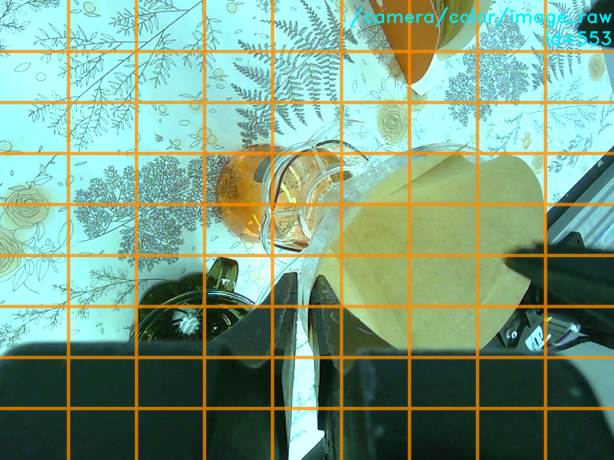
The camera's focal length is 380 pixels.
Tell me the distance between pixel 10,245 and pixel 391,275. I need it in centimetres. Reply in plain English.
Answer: The actual distance between pixel 10,245 and pixel 391,275 is close to 27.6 centimeters.
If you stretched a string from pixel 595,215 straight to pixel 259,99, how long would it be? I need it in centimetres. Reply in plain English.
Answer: The distance from pixel 595,215 to pixel 259,99 is 54.0 centimeters.
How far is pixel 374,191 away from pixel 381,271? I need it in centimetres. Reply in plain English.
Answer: From pixel 374,191 to pixel 381,271 it is 3.7 centimeters.
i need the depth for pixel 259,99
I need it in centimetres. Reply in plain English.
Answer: Measured from the camera, pixel 259,99 is 33.5 centimeters away.
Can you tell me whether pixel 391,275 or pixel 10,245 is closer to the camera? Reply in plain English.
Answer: The nearer to the camera, of pixel 391,275 and pixel 10,245, is pixel 391,275.
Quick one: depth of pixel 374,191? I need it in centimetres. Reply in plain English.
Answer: Looking through the camera, pixel 374,191 is about 13.1 centimeters away.
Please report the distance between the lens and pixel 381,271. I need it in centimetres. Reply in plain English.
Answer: The photo places pixel 381,271 at a depth of 15.2 centimeters.
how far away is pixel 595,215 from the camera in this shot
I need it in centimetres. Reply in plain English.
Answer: Pixel 595,215 is at a depth of 56.4 centimeters.
